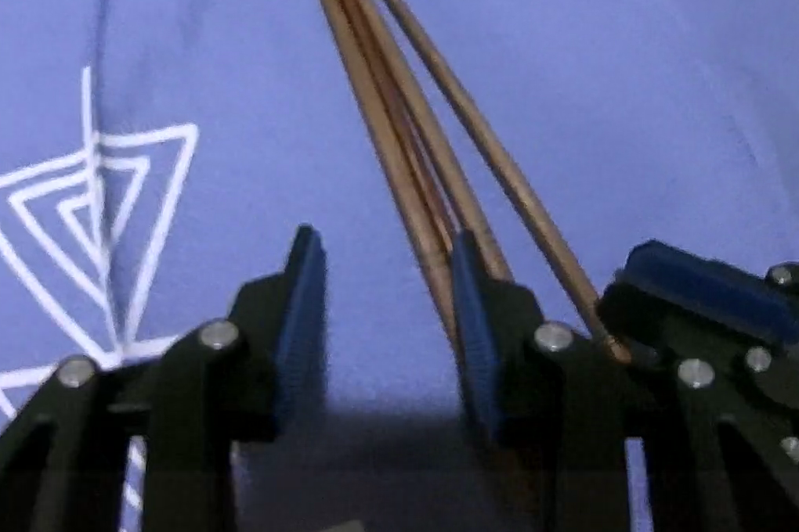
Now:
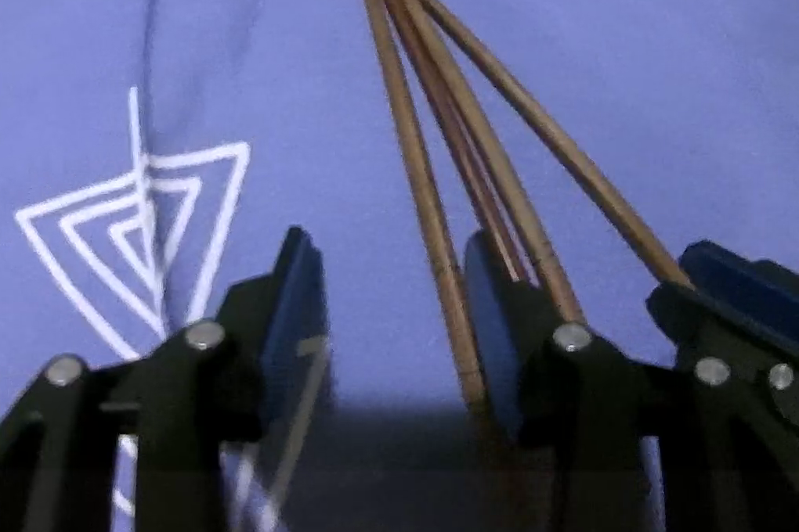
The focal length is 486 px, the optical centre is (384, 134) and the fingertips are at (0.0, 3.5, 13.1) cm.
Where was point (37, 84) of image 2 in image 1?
out of view
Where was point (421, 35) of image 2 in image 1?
[371, 29]
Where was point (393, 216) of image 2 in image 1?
[336, 203]
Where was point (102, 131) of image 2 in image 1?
[54, 114]
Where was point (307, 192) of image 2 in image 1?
[252, 176]
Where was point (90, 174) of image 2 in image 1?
[41, 152]
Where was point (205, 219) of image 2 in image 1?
[152, 198]
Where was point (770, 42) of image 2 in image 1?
[717, 51]
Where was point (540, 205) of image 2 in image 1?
[481, 197]
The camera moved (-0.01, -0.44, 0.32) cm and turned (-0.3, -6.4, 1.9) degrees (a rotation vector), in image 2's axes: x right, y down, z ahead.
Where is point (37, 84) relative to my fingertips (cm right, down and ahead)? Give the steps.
In image 1: out of view, so can't triangulate
Estimated depth ≈ 15.2 cm
Right of the camera ≈ -13.4 cm
Down from the camera ≈ -2.0 cm
From the fingertips = (right, down, depth) − fingertips = (-13.4, -2.0, 15.2) − (0.0, 3.5, 13.1) = (-13.4, -5.5, 2.1) cm
Would closing now pinch that exact spot? no
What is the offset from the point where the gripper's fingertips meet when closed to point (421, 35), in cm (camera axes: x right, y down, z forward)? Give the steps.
In image 1: (371, 29)
Lens distortion: small
Without the rotation = (371, 29) rotated by (0.3, 6.4, -1.9) degrees = (422, 26)
Shift in y = 26 − 35 = -9 px, too small to triangulate
Estimated depth ≈ 17.0 cm
Right of the camera = (x − centre x) × depth ÷ focal length = (421 − 384) × 17.0 ÷ 486 = 1.3 cm
Down from the camera = (y − centre y) × depth ÷ focal length = (35 − 134) × 17.0 ÷ 486 = -3.5 cm
From the fingertips = (right, down, depth) − fingertips = (1.3, -3.5, 17.0) − (0.0, 3.5, 13.1) = (1.3, -7.0, 3.9) cm
Would closing now pinch that exact spot? no
